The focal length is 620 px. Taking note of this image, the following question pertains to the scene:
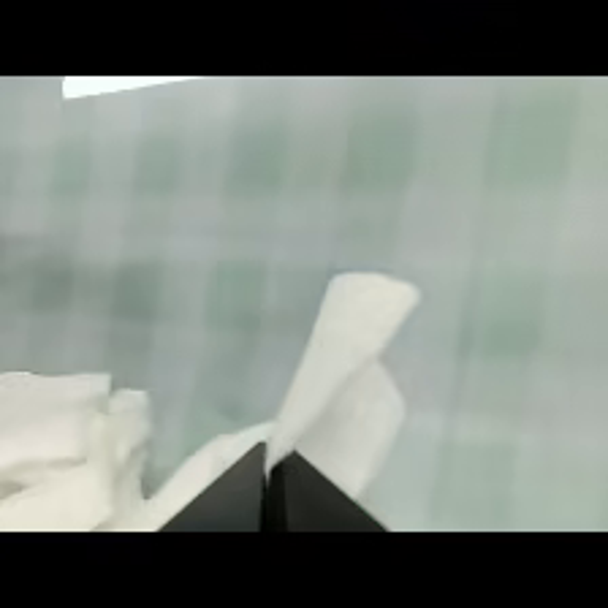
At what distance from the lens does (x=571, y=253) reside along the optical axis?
0.29 meters

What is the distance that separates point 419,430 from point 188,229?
189 mm

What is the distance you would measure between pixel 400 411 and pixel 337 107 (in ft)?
0.56

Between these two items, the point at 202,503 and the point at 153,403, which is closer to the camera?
the point at 202,503

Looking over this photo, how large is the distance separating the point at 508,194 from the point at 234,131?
16.7cm

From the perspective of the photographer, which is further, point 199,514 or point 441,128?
point 441,128

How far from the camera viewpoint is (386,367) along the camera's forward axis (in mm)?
325

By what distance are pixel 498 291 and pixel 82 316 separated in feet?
0.89

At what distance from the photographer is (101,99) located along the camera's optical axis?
0.44m

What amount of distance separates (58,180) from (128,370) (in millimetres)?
156

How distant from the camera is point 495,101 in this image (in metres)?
0.30

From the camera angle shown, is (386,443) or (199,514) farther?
(386,443)

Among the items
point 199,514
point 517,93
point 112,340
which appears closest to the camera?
point 199,514

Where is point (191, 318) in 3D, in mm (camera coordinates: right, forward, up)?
(-45, 387, 12)

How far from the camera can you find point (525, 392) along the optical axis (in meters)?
0.29

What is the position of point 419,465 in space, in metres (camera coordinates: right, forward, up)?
(0.078, 0.312, -0.064)

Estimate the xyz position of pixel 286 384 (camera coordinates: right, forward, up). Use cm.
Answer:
(1.3, 35.0, -2.5)

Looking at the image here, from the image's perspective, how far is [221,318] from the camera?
0.38m

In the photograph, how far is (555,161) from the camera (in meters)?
0.29

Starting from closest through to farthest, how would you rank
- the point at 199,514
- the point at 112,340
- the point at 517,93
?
the point at 199,514 < the point at 517,93 < the point at 112,340

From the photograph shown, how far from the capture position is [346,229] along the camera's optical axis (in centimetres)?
34.2

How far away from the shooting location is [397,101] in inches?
12.95

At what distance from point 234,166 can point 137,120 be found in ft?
0.29
